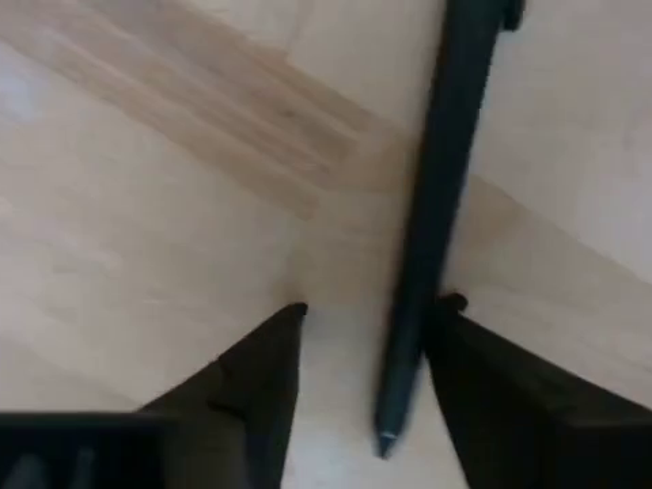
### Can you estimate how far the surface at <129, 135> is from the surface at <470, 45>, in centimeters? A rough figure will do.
7

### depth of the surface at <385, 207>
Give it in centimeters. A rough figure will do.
10

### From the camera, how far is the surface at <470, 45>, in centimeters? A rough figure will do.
8

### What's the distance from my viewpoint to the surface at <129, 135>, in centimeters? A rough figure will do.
9

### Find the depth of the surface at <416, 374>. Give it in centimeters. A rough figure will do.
11

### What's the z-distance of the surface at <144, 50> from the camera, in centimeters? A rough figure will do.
9

